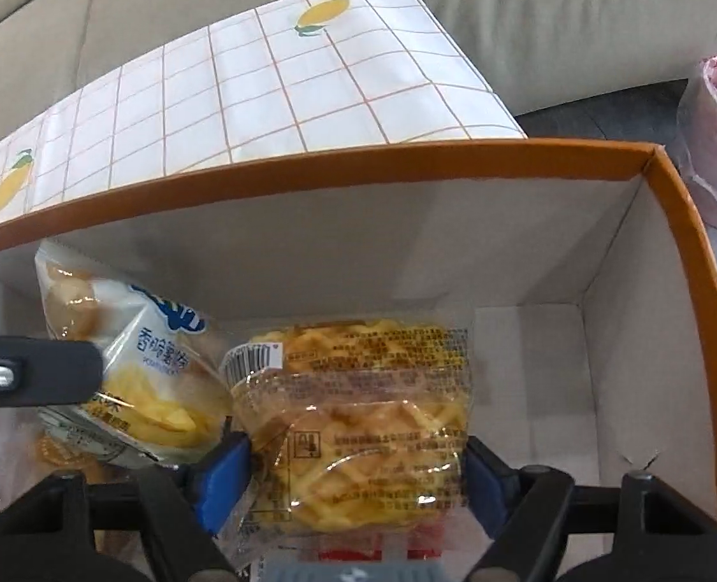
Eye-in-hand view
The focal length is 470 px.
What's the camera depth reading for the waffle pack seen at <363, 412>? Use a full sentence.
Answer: From the lens, the waffle pack seen at <363, 412> is about 12.5 cm away.
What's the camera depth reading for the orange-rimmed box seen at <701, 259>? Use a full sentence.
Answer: From the lens, the orange-rimmed box seen at <701, 259> is about 10.8 cm away.
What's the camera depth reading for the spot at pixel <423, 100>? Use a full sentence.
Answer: From the lens, the spot at pixel <423, 100> is about 30.2 cm away.
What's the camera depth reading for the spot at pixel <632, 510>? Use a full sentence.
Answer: From the lens, the spot at pixel <632, 510> is about 6.9 cm away.
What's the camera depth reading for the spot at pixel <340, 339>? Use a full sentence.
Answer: From the lens, the spot at pixel <340, 339> is about 14.3 cm away.
